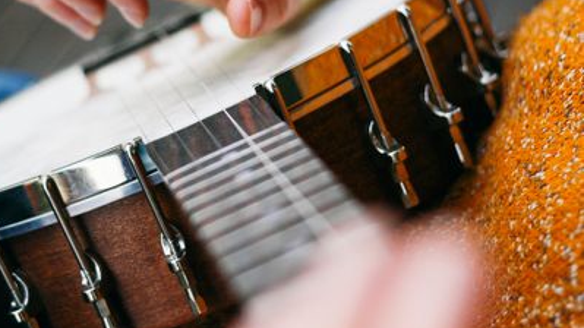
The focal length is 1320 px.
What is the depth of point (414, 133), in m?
0.56
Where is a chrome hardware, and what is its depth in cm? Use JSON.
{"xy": [167, 235], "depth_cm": 52.8}
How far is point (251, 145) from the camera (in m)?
0.49
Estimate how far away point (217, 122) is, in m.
0.52
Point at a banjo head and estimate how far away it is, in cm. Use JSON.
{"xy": [145, 95], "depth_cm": 63.2}
